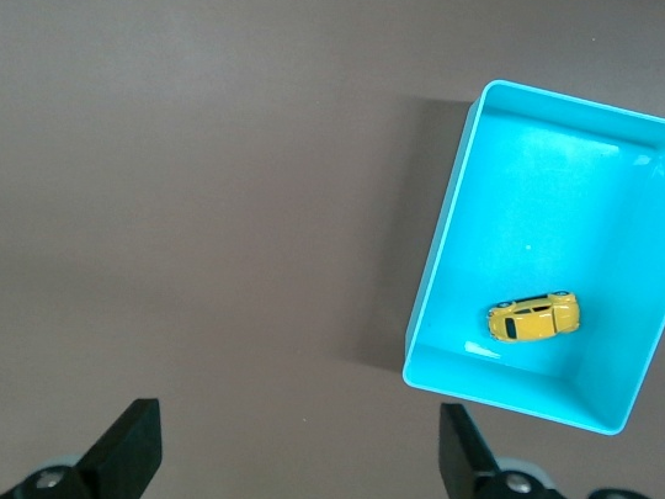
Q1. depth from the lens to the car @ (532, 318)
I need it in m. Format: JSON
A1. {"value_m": 0.543}

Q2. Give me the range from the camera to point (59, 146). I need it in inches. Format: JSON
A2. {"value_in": 23.0}

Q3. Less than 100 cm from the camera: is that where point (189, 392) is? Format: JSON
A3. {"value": true}

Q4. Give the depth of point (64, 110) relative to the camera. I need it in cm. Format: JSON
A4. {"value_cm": 57.5}

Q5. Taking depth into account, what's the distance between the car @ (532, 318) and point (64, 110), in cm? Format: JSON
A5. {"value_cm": 60.9}

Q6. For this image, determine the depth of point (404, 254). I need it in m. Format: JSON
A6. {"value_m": 0.580}

